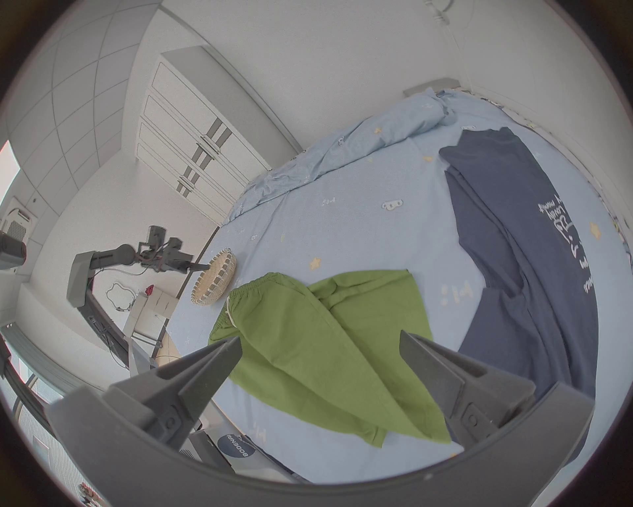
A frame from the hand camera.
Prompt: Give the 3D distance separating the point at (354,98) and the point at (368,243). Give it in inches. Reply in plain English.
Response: About 59.8 in, straight-line.

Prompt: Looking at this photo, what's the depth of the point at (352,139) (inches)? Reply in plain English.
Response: It's roughly 25.1 in from the lens.

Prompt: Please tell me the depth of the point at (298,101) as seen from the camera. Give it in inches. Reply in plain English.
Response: I'd estimate 49.1 in.

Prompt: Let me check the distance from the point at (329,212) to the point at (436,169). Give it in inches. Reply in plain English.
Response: Approximately 12.8 in.

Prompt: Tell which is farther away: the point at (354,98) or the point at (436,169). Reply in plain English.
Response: Probably the point at (354,98).

